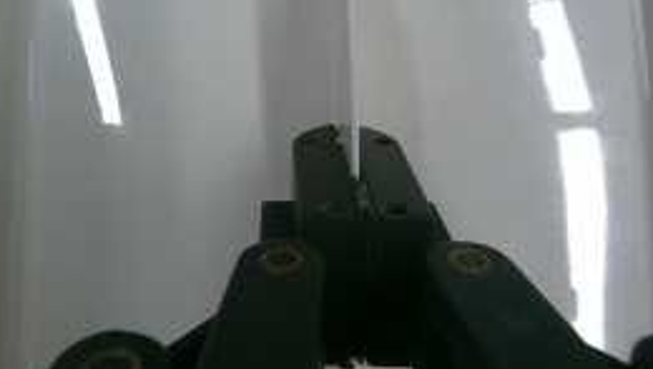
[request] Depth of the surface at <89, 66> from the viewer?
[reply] The surface at <89, 66> is at a depth of 17.7cm.
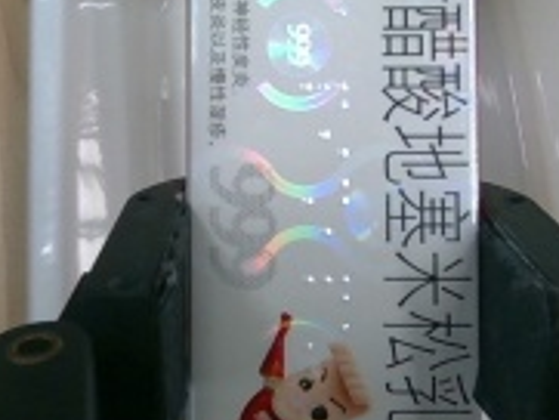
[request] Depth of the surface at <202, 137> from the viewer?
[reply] The surface at <202, 137> is at a depth of 9.5cm.
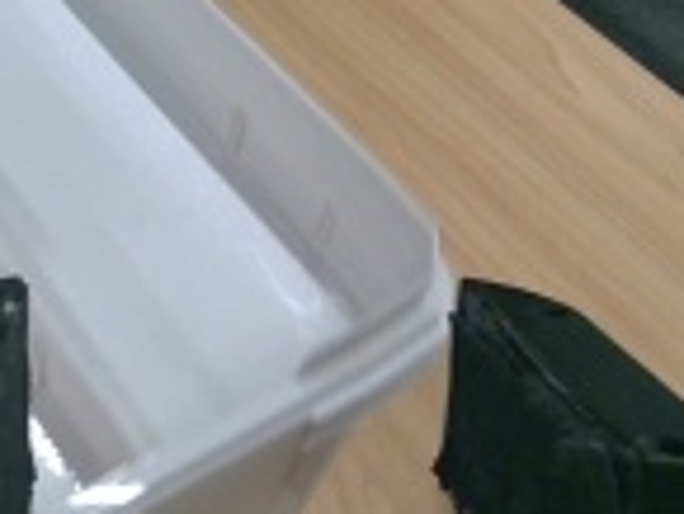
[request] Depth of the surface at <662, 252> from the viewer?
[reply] The surface at <662, 252> is at a depth of 45.3cm.
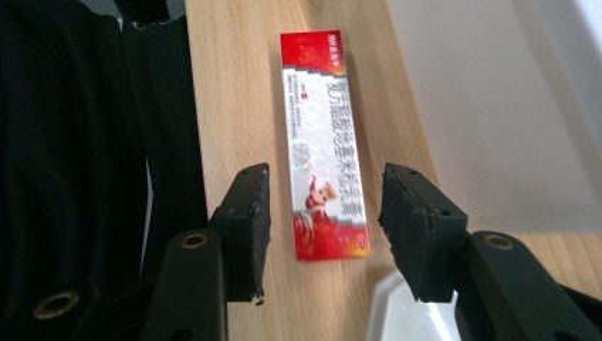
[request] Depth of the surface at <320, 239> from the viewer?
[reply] The surface at <320, 239> is at a depth of 16.6cm.
